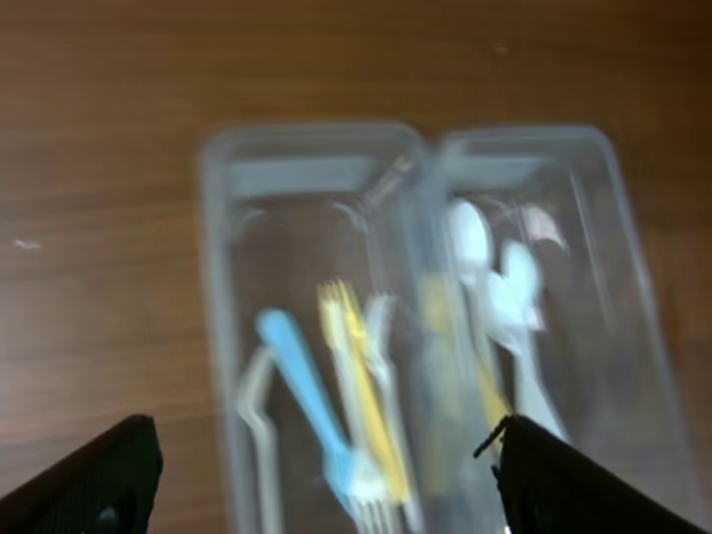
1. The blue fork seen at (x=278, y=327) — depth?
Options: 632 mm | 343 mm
343 mm
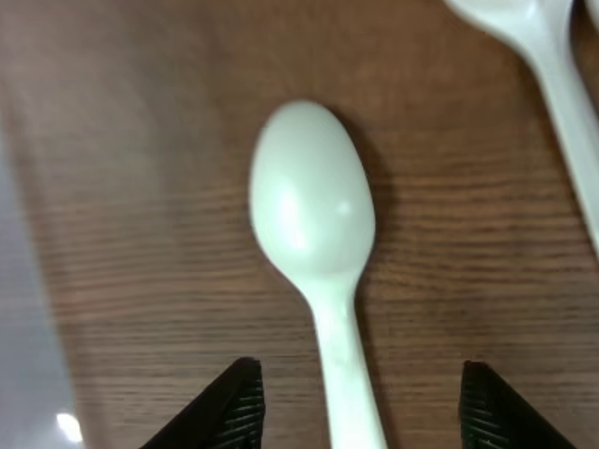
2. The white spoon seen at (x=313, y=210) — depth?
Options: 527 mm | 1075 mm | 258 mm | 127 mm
127 mm
